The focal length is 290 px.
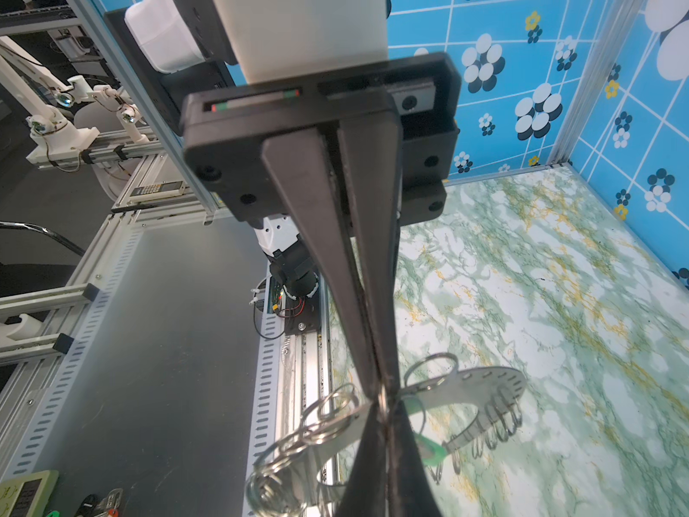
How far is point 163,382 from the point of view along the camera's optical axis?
553 millimetres

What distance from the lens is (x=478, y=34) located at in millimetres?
576

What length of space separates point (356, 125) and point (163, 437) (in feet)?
1.911

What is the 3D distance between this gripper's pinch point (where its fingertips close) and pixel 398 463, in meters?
0.029

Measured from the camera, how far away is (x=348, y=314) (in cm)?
9.0

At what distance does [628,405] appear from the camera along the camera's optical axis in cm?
41.7

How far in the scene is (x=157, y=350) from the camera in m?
0.593

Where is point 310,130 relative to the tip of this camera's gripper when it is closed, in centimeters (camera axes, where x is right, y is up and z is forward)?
(-2.2, 8.9, 0.2)

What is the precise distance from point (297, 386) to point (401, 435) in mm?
473

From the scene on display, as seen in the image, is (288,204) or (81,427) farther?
(81,427)

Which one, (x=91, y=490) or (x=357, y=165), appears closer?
(x=357, y=165)

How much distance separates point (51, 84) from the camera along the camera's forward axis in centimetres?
93.9

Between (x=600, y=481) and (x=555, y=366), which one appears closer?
(x=600, y=481)

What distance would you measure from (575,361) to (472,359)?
0.579ft

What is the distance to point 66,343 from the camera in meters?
0.618

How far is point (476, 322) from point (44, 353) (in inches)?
32.15

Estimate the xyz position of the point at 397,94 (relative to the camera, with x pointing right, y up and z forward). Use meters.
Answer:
(0.021, 0.060, 0.109)

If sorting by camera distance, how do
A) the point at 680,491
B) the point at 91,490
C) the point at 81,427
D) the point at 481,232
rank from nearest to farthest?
the point at 680,491 → the point at 91,490 → the point at 81,427 → the point at 481,232

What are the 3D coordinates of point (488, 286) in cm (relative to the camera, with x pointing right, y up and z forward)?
(30.3, -5.4, 57.7)

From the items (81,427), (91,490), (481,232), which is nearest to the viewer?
(91,490)

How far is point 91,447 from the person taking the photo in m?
0.507

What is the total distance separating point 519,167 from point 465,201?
0.277 meters

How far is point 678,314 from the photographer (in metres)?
0.484

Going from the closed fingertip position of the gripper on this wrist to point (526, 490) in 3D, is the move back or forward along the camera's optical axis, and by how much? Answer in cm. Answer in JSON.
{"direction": "forward", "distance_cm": 28.7}

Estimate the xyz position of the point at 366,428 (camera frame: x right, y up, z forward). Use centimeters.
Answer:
(0.6, -4.4, 8.0)

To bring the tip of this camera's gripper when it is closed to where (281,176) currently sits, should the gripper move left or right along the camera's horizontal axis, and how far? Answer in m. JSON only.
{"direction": "left", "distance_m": 0.031}

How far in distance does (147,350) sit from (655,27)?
116.7 centimetres
